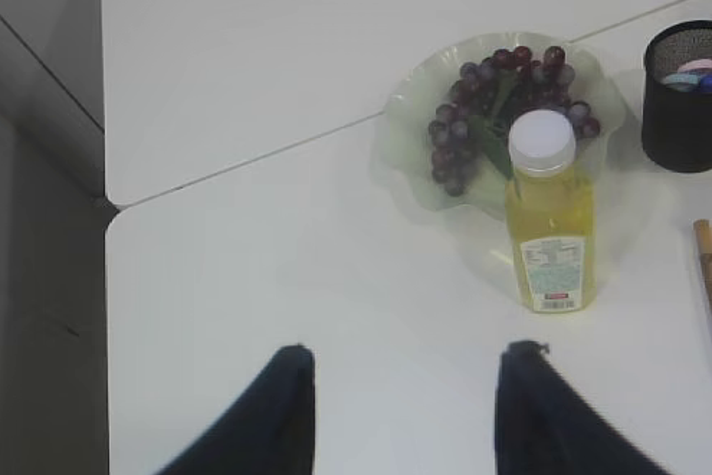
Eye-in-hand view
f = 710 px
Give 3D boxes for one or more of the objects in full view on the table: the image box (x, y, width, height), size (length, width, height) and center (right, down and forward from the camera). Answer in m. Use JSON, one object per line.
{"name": "yellow bottle", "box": [506, 111, 88, 203], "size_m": [0.057, 0.048, 0.203], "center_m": [0.141, -0.004, 0.505]}

